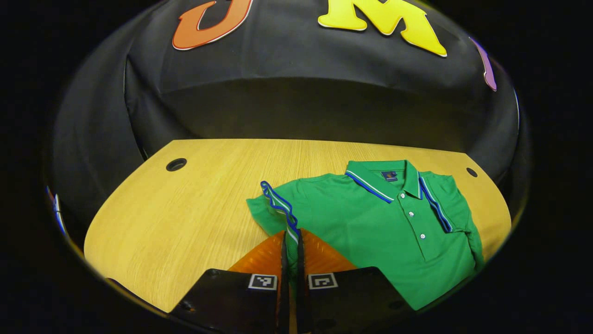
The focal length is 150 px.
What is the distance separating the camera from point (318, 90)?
229mm

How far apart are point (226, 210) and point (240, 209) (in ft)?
0.062

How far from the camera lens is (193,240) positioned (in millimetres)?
125

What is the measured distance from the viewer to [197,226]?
0.142 meters

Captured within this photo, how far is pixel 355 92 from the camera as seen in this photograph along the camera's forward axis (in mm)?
225

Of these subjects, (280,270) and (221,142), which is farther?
(221,142)

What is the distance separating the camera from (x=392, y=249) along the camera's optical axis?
0.380 feet

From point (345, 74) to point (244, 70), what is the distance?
18.3 cm

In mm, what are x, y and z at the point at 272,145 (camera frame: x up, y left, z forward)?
(55, 47, 295)

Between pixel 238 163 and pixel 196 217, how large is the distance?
0.129 metres

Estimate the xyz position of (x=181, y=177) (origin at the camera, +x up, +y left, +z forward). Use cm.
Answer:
(-1.8, 20.4, 21.0)

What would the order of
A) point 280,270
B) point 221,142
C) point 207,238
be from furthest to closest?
1. point 221,142
2. point 207,238
3. point 280,270

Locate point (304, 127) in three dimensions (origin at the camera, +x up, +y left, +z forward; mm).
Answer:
(94, -19, 285)

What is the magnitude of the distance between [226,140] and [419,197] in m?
0.400

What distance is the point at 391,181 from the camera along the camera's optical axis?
0.206 metres

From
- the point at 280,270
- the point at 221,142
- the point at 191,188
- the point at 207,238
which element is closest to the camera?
the point at 280,270

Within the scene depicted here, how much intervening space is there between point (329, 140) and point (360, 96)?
0.410 feet

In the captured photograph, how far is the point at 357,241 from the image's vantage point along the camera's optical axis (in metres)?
0.132

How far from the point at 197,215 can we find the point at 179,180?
0.101 metres

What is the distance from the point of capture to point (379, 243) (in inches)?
4.97

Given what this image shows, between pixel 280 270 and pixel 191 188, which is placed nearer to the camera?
pixel 280 270

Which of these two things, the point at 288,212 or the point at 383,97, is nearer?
the point at 288,212

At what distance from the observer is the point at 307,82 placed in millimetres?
221
